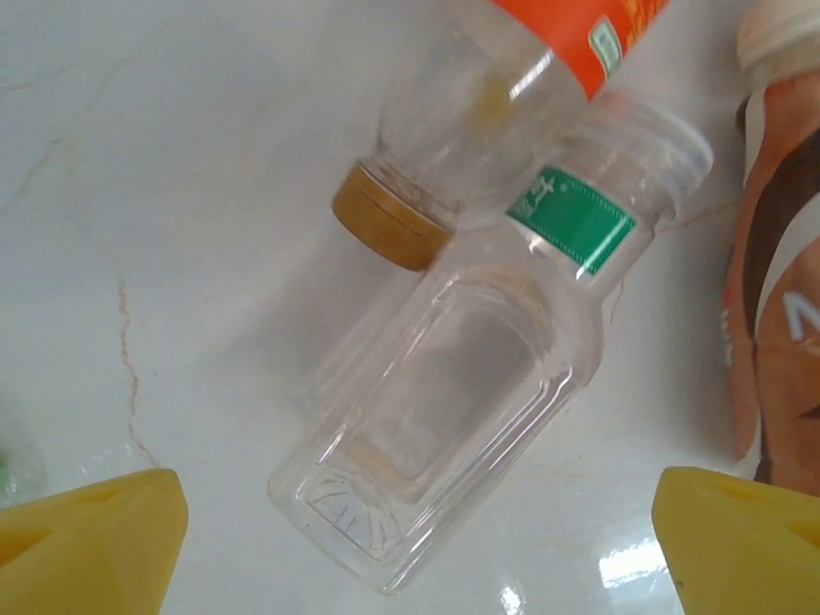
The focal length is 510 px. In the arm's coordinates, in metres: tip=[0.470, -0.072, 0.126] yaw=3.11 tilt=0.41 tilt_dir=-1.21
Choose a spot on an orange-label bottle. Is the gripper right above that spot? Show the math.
Orange-label bottle: pixel (511, 103)
Where the gripper would land: (451, 406)
Offset right in the image ≈ 0.018 m
Offset up in the image ≈ 0.088 m
Image right, in the arm's axes = (cos(yaw), sin(yaw)) = (cos(3.11), sin(3.11)) = (-1.000, 0.032)
Image up, in the arm's axes = (-sin(yaw), cos(yaw)) = (-0.032, -1.000)
Move = offset right × image right + offset up × image up = 0.018 × (-1.000, 0.032) + 0.088 × (-0.032, -1.000) = (-0.021, -0.087) m
Target = tip + move = (0.470, -0.072) + (-0.021, -0.087) = (0.449, -0.159) m
Distance to move = √((-0.021)² + (-0.087)²) = 0.089 m
Lined up (within 0.02 m)? 0.089 ≥ 0.02, so no
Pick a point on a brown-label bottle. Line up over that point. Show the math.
Brown-label bottle: pixel (770, 256)
Where the gripper would land: (451, 406)
Offset right in the image ≈ 0.090 m
Offset up in the image ≈ 0.044 m
Image right, in the arm's axes = (cos(yaw), sin(yaw)) = (cos(3.11), sin(3.11)) = (-1.000, 0.032)
Image up, in the arm's axes = (-sin(yaw), cos(yaw)) = (-0.032, -1.000)
Move = offset right × image right + offset up × image up = 0.090 × (-1.000, 0.032) + 0.044 × (-0.032, -1.000) = (-0.091, -0.041) m
Target = tip + move = (0.470, -0.072) + (-0.091, -0.041) = (0.379, -0.113) m
Distance to move = √((-0.091)² + (-0.041)²) = 0.100 m
Lined up to begin with (within 0.02 m)? 0.100 ≥ 0.02, so no
